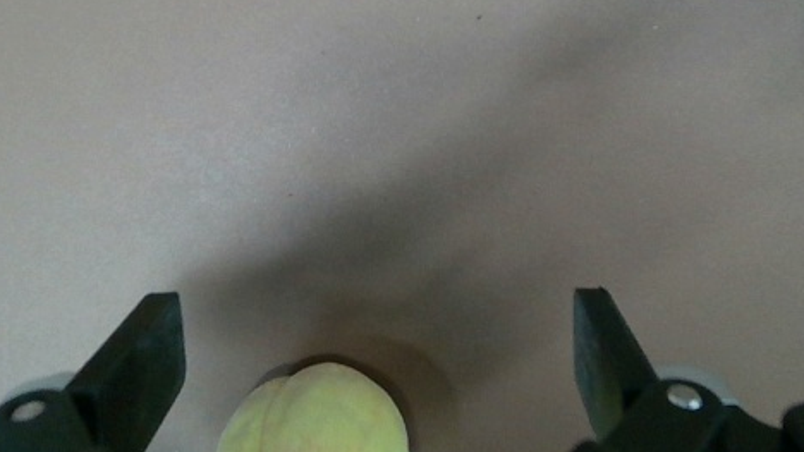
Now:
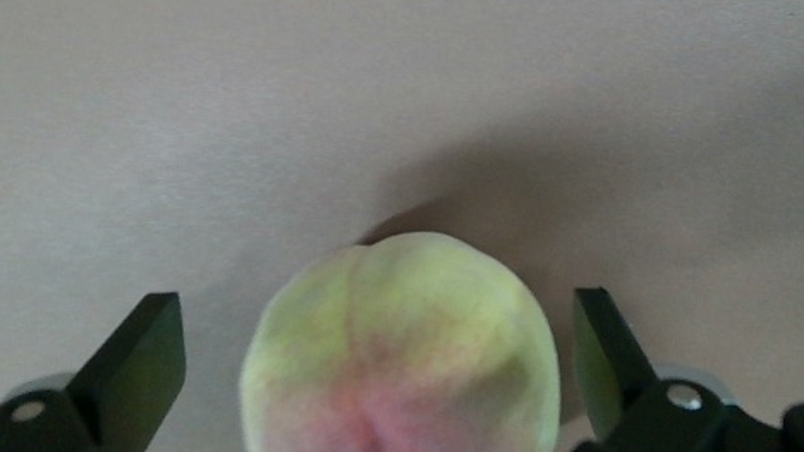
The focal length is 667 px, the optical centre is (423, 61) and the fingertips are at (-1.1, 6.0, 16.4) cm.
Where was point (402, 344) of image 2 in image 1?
out of view
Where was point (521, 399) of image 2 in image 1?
out of view
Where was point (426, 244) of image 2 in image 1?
[314, 385]
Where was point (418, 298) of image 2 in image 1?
[299, 434]
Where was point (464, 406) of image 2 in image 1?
out of view
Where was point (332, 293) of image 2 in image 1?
[253, 431]
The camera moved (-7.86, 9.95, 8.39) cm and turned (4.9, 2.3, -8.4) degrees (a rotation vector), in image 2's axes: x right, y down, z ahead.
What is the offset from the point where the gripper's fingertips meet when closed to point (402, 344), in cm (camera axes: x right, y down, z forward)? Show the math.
Same point in image 1: out of view, so can't triangulate
Depth ≈ 15.4 cm
Right of the camera = (x - centre x) * depth / focal length = (402 - 423) * 15.4 / 667 = -0.5 cm
Down from the camera = (y - centre y) * depth / focal length = (344 - 61) * 15.4 / 667 = 6.5 cm
Offset = (right, down, depth) - fingertips = (-0.5, 6.5, 15.4) - (-1.1, 6.0, 16.4) = (0.6, 0.5, -1.0) cm
Would closing now pinch that exact spot? yes
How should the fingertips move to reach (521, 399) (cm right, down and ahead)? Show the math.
Same point in image 1: out of view, so can't triangulate
Depth ≈ 15.4 cm
Right of the camera = (x - centre x) * depth / focal length = (521 - 423) * 15.4 / 667 = 2.3 cm
Down from the camera = (y - centre y) * depth / focal length = (399 - 61) * 15.4 / 667 = 7.8 cm
Offset = (right, down, depth) - fingertips = (2.3, 7.8, 15.4) - (-1.1, 6.0, 16.4) = (3.4, 1.8, -1.0) cm
Would closing now pinch that exact spot? no
